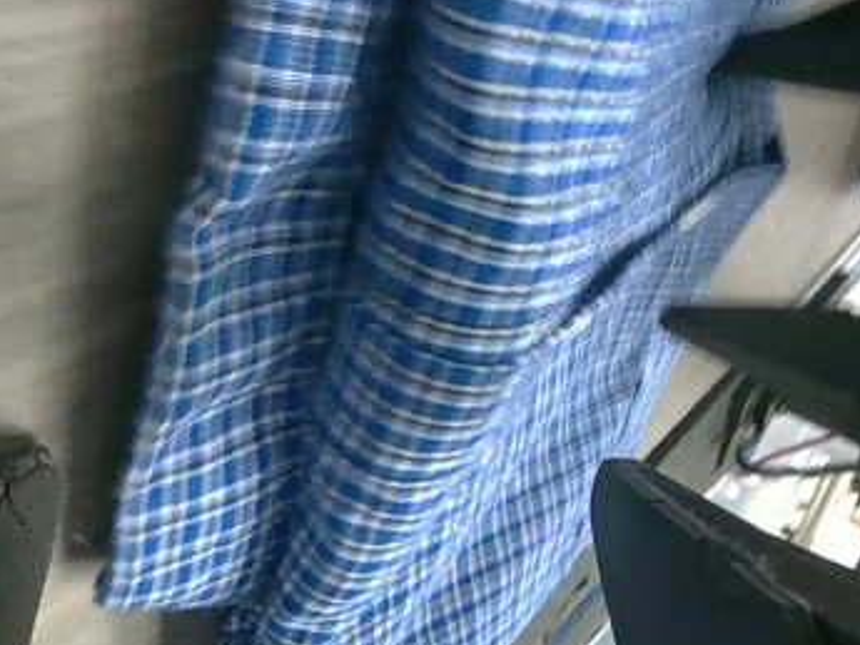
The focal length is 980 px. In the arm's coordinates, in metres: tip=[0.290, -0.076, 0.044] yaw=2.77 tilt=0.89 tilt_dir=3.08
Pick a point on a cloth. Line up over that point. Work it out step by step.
Cloth: pixel (482, 155)
Spot straight below the gripper: (238, 413)
Offset right in the picture ≈ 0.023 m
Offset up in the picture ≈ 0.046 m
Picture right, in the arm's axes = (cos(yaw), sin(yaw)) = (cos(2.77), sin(2.77)) = (-0.932, 0.363)
Picture up, in the arm's axes = (-sin(yaw), cos(yaw)) = (-0.363, -0.932)
Move = offset right × picture right + offset up × picture up = 0.023 × (-0.932, 0.363) + 0.046 × (-0.363, -0.932) = (-0.038, -0.035) m
Goal = tip + move = (0.290, -0.076) + (-0.038, -0.035) = (0.252, -0.111) m
Distance to move = √((-0.038)² + (-0.035)²) = 0.052 m
Lined up already (within 0.02 m)? 0.052 ≥ 0.02, so no
